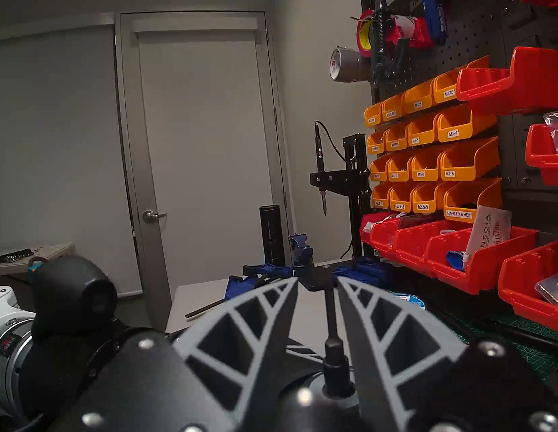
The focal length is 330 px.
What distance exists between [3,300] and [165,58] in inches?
95.93

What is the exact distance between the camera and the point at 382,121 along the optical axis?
2.627 feet

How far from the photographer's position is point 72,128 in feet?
7.269

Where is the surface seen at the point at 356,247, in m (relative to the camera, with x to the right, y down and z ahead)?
(0.212, 0.091, 0.907)

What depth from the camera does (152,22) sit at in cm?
220.2

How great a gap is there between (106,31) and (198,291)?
2.242 m

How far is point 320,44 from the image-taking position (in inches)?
59.43

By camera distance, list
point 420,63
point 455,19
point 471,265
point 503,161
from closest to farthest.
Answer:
point 471,265
point 503,161
point 455,19
point 420,63

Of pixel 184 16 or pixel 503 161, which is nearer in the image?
pixel 503 161

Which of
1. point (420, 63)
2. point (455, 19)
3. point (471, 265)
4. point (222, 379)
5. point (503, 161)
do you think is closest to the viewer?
point (222, 379)

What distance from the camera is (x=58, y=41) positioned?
6.954ft

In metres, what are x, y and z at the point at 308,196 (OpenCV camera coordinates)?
(0.179, -0.123, 2.065)

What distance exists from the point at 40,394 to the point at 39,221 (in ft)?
8.482

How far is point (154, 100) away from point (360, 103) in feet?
5.458

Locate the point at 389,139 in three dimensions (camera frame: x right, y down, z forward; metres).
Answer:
(0.271, -0.191, 0.782)

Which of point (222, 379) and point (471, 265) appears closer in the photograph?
point (222, 379)

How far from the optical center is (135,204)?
2321mm

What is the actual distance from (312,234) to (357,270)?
4.297 ft

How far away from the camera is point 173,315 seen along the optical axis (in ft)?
2.422

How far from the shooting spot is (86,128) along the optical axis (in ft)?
7.330

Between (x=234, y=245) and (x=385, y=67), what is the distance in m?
2.036

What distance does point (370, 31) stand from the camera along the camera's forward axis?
0.766 m

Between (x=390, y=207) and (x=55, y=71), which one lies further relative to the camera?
(x=55, y=71)
